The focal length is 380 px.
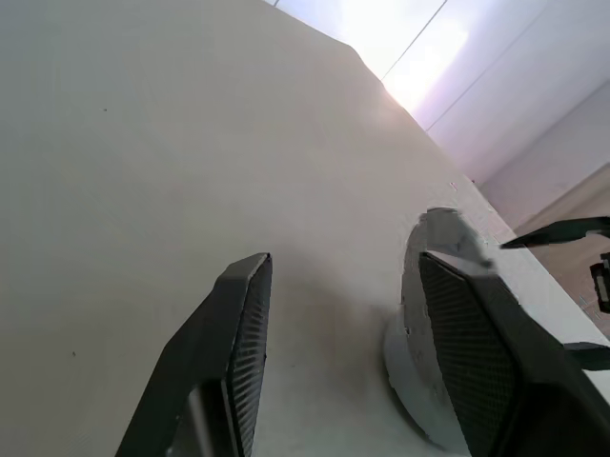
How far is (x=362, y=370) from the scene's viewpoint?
0.215 meters

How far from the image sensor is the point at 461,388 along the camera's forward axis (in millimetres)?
77

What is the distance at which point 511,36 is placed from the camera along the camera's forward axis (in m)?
1.071

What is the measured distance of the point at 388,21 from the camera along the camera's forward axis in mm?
916

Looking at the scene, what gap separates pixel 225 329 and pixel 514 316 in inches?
2.04

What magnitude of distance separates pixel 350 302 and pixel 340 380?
0.195ft

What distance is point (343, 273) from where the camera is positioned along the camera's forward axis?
0.267m

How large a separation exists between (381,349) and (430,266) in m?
0.156

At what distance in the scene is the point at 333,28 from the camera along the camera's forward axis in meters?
0.861

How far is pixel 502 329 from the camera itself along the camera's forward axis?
6.4 cm

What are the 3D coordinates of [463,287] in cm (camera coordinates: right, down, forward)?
(3.2, 1.1, 7.6)

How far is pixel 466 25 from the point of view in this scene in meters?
0.995

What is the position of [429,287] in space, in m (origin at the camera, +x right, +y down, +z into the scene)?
(0.032, 0.015, 0.099)

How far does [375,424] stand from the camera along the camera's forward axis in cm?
19.5

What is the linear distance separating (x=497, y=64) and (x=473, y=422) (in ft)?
4.317

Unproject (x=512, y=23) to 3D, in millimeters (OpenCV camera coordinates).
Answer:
(573, -587, 1038)

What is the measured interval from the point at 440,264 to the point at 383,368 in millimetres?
157
